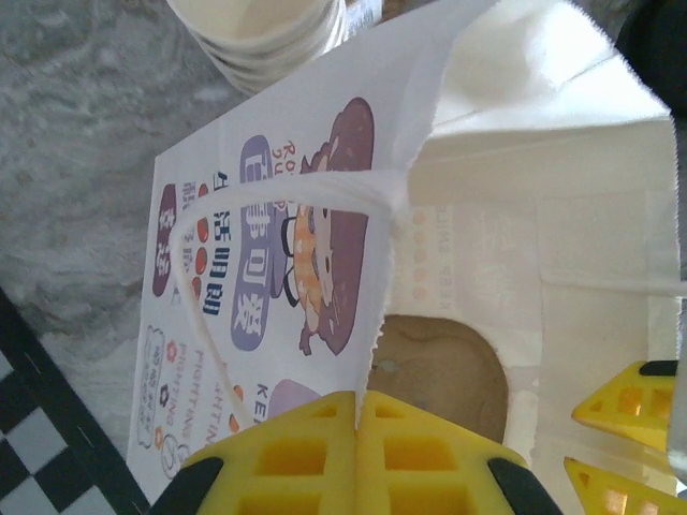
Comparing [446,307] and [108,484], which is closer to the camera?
[446,307]

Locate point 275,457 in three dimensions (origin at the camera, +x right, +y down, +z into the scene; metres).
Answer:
(-0.012, 0.033, 0.069)

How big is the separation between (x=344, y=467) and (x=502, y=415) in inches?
7.21

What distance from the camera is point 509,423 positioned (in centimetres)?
21.6

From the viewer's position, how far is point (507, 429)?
0.216 metres

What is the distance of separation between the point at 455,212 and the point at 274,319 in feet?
0.449

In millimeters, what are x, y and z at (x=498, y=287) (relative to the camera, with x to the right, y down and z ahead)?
(78, 15, 219)

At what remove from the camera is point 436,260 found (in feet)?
0.774

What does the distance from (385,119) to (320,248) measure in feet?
0.117

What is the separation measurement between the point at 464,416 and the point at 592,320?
8.2 centimetres

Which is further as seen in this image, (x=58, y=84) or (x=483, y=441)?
(x=58, y=84)

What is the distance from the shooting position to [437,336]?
0.776 ft

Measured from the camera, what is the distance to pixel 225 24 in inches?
7.91

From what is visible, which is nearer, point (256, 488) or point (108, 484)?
point (256, 488)

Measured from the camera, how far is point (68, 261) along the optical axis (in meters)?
0.393

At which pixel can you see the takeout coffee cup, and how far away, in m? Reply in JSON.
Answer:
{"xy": [262, 30], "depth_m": 0.200}

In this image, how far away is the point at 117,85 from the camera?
0.394 m

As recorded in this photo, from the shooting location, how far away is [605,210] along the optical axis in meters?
0.189
